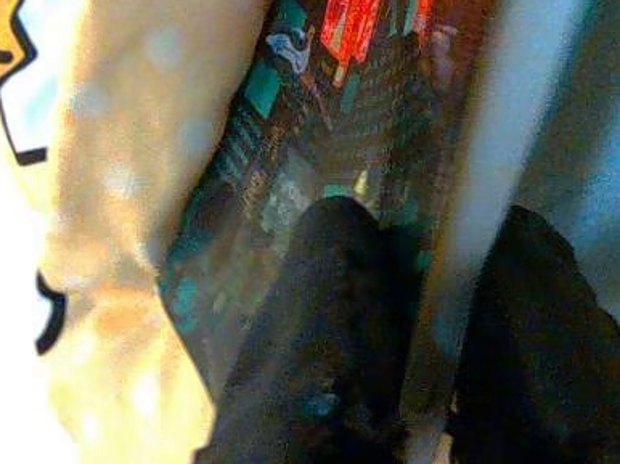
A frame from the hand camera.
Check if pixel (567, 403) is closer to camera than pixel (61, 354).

yes

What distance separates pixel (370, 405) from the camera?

0.064 meters

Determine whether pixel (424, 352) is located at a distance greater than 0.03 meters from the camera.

yes

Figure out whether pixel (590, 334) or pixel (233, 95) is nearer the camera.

pixel (590, 334)

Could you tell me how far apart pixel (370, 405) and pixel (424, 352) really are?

0.012 meters

